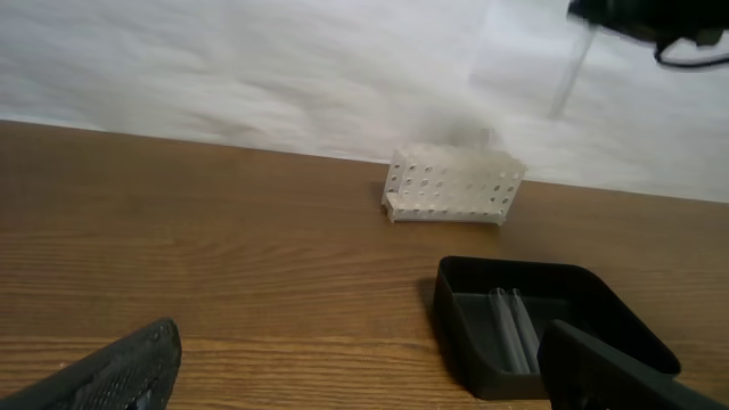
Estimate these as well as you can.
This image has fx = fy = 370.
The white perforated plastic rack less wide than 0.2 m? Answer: Yes.
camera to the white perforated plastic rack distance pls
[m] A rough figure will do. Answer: 0.49
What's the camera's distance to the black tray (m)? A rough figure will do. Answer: 0.41
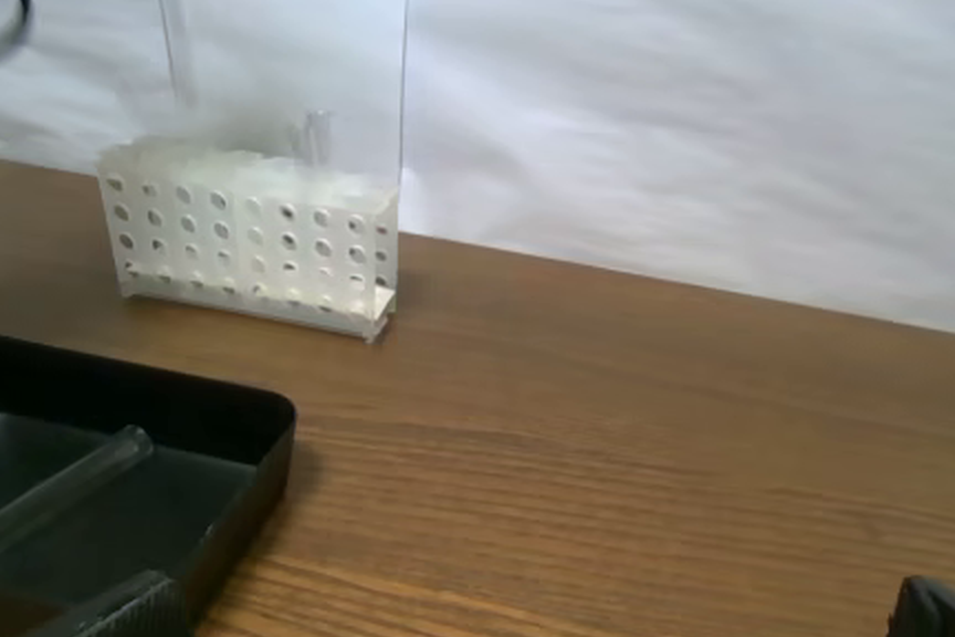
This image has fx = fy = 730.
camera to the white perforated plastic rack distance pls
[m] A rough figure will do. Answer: 0.47
